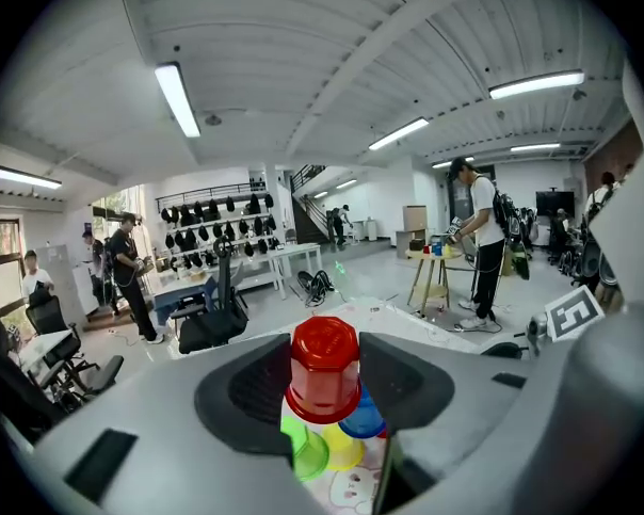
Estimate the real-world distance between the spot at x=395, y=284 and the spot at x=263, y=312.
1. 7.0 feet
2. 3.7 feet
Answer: 1. 7.0 feet
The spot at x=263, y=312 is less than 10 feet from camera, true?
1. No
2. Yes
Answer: 2. Yes
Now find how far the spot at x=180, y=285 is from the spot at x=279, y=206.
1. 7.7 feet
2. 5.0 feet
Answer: 1. 7.7 feet
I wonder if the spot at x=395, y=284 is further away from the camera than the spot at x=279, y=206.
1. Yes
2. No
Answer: 2. No
